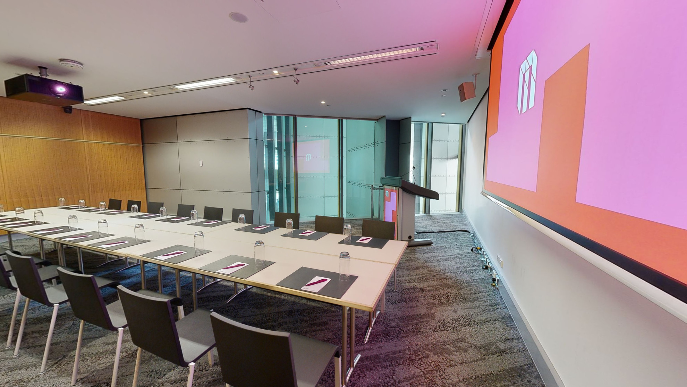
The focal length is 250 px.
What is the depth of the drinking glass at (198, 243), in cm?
241.2
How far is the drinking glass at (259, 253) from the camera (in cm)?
213.7
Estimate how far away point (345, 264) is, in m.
1.85
